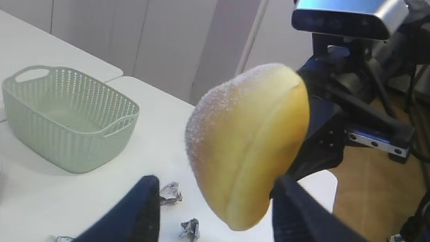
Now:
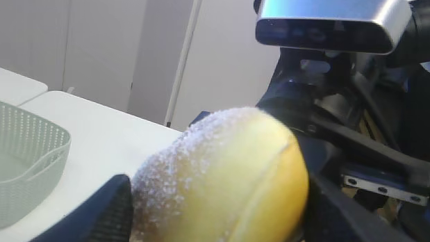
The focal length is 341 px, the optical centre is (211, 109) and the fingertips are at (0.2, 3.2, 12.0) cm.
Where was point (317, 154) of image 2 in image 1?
[325, 112]
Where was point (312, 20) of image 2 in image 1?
[332, 12]
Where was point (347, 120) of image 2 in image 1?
[356, 92]
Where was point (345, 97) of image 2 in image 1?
[359, 76]
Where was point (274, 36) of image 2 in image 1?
[305, 23]
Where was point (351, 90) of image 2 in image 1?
[364, 71]
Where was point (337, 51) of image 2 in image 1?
[351, 37]
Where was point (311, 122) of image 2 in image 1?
[327, 90]
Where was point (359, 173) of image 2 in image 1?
[359, 131]
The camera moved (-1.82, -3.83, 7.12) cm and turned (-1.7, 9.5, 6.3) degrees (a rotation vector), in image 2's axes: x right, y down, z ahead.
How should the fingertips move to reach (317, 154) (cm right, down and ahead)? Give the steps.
In image 1: (325, 112)
Lens distortion: small
Without the rotation = (325, 112) rotated by (1.7, -9.5, -6.3) degrees = (264, 93)
Shift in y = 93 - 154 = -61 px
Pixels from centre = 93 - 109 = -16 px
Depth = (focal length * move down - pixels from centre * move ahead) / shift = (341 * (-3.83) - (-16) * 7.12) / (-61) = (-1306.03 - (-113.92)) / (-61) = -1192.11 / (-61) = 19.5 cm
Right of the camera = (x - centre x) * depth / focal length = (317 - 211) * 19.5 / 341 = 6.1 cm
Down from the camera = (y - centre y) * depth / focal length = (154 - 109) * 19.5 / 341 = 2.6 cm
From the fingertips = (right, down, depth) - fingertips = (6.1, 2.6, 19.5) - (0.2, 3.2, 12.0) = (5.9, -0.6, 7.5) cm
Between the fingers? no
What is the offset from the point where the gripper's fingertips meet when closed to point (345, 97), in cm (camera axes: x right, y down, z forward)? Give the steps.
In image 1: (359, 76)
Lens distortion: small
Without the rotation = (359, 76) rotated by (1.7, -9.5, -6.3) degrees = (292, 56)
Shift in x = 292 - 345 = -53 px
Pixels from centre = 292 - 211 = 81 px
Depth = (focal length * move right - pixels from centre * move ahead) / shift = (341 * (-1.82) - 81 * 7.12) / (-53) = (-620.62 - 576.72) / (-53) = -1197.34 / (-53) = 22.6 cm
Right of the camera = (x - centre x) * depth / focal length = (345 - 211) * 22.6 / 341 = 8.9 cm
Down from the camera = (y - centre y) * depth / focal length = (97 - 109) * 22.6 / 341 = -0.8 cm
From the fingertips = (right, down, depth) - fingertips = (8.9, -0.8, 22.6) - (0.2, 3.2, 12.0) = (8.7, -4.0, 10.6) cm
Between the fingers? no
